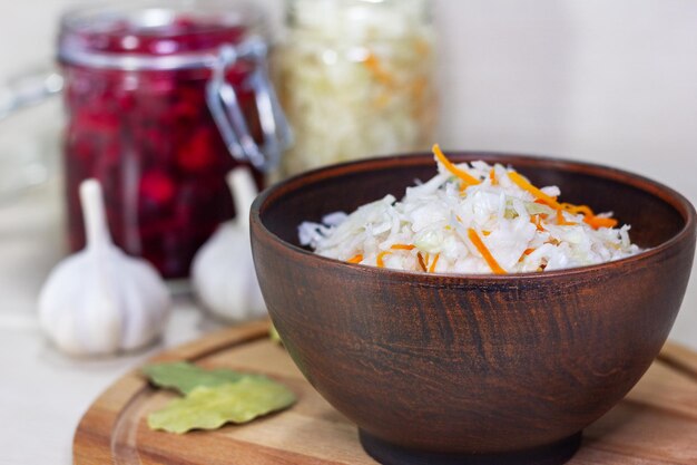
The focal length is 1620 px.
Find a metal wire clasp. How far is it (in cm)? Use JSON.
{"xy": [234, 113], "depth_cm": 70.7}
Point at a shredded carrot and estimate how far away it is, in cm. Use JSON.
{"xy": [533, 191], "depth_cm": 53.9}
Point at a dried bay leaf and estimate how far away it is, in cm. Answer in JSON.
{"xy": [223, 405], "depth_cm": 57.6}
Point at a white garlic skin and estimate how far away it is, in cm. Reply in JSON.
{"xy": [102, 293], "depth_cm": 65.8}
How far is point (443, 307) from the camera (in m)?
0.482
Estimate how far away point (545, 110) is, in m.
0.744
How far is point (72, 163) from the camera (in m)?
0.726
